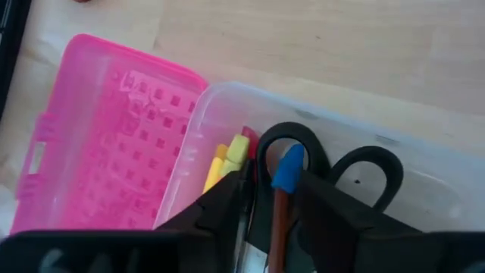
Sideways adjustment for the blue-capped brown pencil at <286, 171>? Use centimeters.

Right by 0.9 centimetres

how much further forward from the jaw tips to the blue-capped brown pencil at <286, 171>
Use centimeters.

0.6 centimetres

